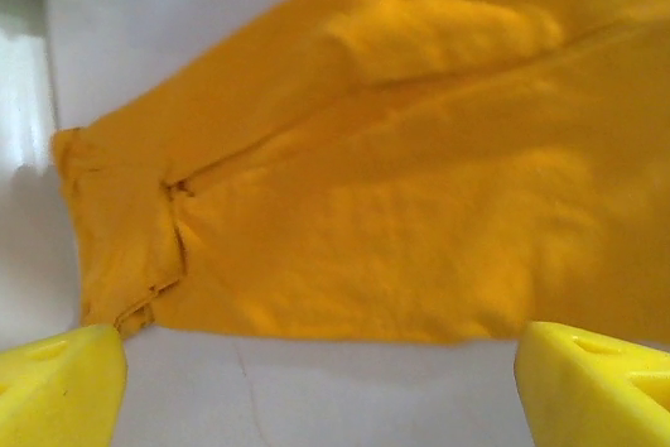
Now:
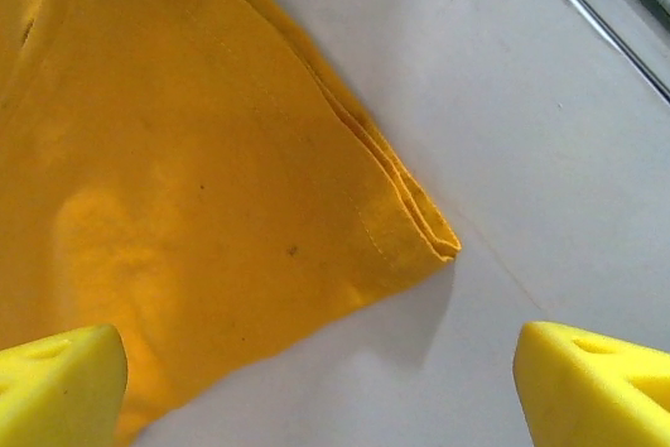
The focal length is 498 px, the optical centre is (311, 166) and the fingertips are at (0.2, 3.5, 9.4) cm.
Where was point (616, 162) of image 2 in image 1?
out of view
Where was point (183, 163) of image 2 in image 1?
out of view
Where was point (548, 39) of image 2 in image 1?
out of view
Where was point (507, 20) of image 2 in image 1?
out of view
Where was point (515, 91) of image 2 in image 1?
out of view
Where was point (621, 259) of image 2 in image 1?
out of view
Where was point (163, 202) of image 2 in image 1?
[638, 191]
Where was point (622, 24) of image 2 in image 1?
out of view
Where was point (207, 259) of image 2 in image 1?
[649, 250]
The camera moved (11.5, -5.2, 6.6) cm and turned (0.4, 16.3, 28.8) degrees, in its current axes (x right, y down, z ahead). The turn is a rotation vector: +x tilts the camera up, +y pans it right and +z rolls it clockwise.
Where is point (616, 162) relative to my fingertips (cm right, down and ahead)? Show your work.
Match in image 1: out of view, so can't triangulate
Estimated depth ≈ 11.8 cm
Right of the camera = (x - centre x) * depth / focal length = (616 - 311) * 11.8 / 498 = 7.2 cm
Down from the camera = (y - centre y) * depth / focal length = (162 - 166) * 11.8 / 498 = -0.1 cm
From the fingertips = (right, down, depth) - fingertips = (7.2, -0.1, 11.8) - (0.2, 3.5, 9.4) = (7.0, -3.6, 2.4) cm
Would closing now pinch that exact spot? no
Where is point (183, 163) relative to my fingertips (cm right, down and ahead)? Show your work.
Match in image 1: out of view, so can't triangulate
Estimated depth ≈ 16.2 cm
Right of the camera = (x - centre x) * depth / focal length = (183 - 311) * 16.2 / 498 = -4.2 cm
Down from the camera = (y - centre y) * depth / focal length = (163 - 166) * 16.2 / 498 = -0.1 cm
From the fingertips = (right, down, depth) - fingertips = (-4.2, -0.1, 16.2) - (0.2, 3.5, 9.4) = (-4.4, -3.6, 6.8) cm
Would closing now pinch that exact spot? no
